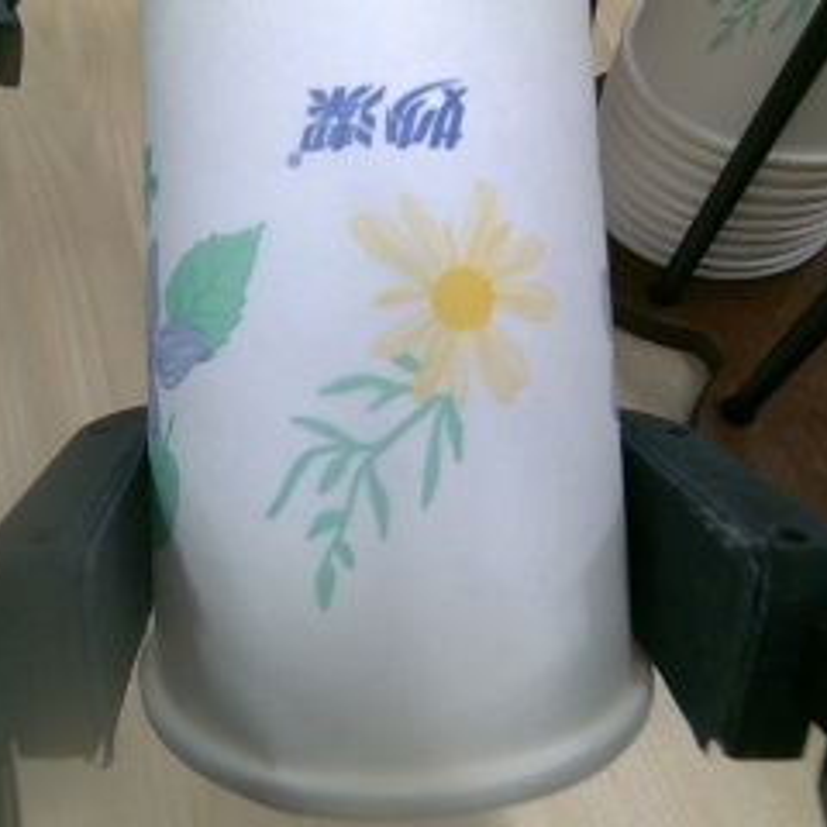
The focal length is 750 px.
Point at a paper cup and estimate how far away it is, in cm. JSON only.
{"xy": [394, 670], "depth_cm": 5.9}
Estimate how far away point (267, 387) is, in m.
0.062
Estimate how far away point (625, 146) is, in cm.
19.3
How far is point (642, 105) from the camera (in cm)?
18.0
